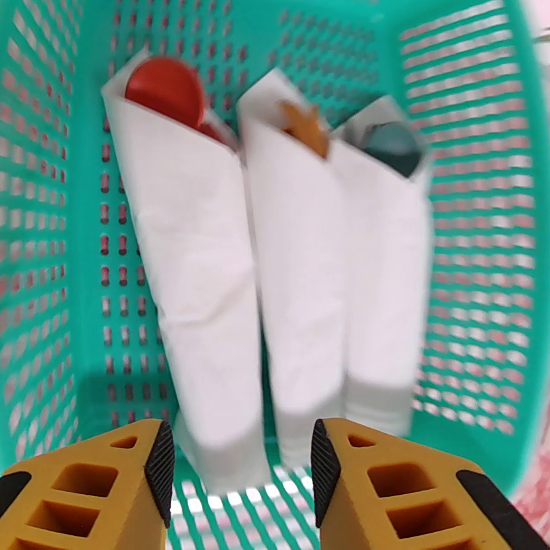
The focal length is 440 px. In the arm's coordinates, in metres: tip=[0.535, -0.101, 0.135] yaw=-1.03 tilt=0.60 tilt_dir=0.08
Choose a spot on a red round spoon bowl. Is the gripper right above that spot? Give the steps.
Red round spoon bowl: at (165, 88)
Spot straight below the gripper: (145, 330)
Error right in the image ≈ 0.004 m
Error up in the image ≈ 0.113 m
Image right, in the arm's axes = (cos(yaw), sin(yaw)) = (cos(-1.03), sin(-1.03)) = (0.515, -0.857)
Image up, in the arm's axes = (-sin(yaw), cos(yaw)) = (0.857, 0.515)
Move = error right * image right + error up * image up = 0.004 * (0.515, -0.857) + 0.113 * (0.857, 0.515) = (0.099, 0.055) m
Target = tip + move = (0.535, -0.101) + (0.099, 0.055) = (0.634, -0.046) m
Distance to move = sqrt(0.099^2 + 0.055^2) = 0.113 m
Lined up (within 0.02 m)? 0.113 >= 0.02, so no
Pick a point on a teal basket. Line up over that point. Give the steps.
Teal basket: at (34, 85)
Spot straight below the gripper: (145, 330)
Error right in the image ≈ -0.052 m
Error up in the image ≈ 0.099 m
Image right, in the arm's axes = (cos(yaw), sin(yaw)) = (cos(-1.03), sin(-1.03)) = (0.515, -0.857)
Image up, in the arm's axes = (-sin(yaw), cos(yaw)) = (0.857, 0.515)
Move = error right * image right + error up * image up = -0.052 * (0.515, -0.857) + 0.099 * (0.857, 0.515) = (0.058, 0.096) m
Target = tip + move = (0.535, -0.101) + (0.058, 0.096) = (0.593, -0.005) m
Distance to move = sqrt(0.058^2 + 0.096^2) = 0.112 m
Lined up already (within 0.02 m)? 0.112 >= 0.02, so no
